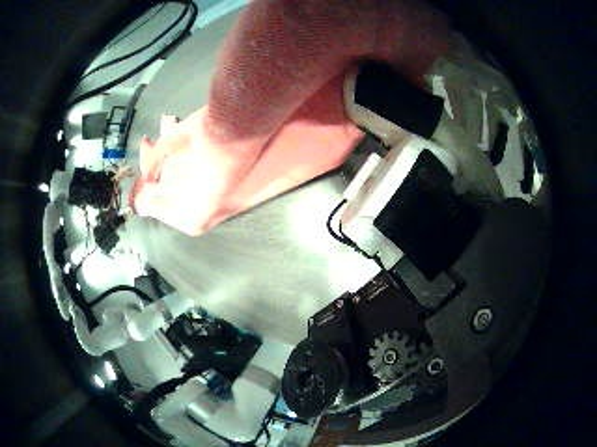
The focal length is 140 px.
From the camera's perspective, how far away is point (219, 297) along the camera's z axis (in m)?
0.255

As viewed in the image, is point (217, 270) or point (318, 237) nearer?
point (318, 237)

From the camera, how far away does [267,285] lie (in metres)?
0.203

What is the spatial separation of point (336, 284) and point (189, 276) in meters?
0.345

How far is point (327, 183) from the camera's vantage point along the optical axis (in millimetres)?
151

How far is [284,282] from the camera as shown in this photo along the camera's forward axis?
0.191 meters

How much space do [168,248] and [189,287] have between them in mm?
124

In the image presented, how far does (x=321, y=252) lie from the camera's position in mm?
166

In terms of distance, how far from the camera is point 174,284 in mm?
342

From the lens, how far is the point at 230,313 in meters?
0.255

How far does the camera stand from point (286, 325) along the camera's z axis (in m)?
0.207

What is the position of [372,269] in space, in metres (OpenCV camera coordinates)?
(0.094, 0.059, 0.149)

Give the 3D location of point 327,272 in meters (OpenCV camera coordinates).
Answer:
(0.043, 0.067, 0.168)

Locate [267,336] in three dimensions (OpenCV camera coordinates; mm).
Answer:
(-52, 236, 230)

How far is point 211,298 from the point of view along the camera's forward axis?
0.269 meters

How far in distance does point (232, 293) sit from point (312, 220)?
0.687 ft

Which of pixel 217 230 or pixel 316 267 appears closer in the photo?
pixel 316 267

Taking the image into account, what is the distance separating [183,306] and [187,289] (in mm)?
251

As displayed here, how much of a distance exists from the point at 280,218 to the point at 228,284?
0.171 metres

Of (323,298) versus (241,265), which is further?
(241,265)

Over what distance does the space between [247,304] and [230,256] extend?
0.099m
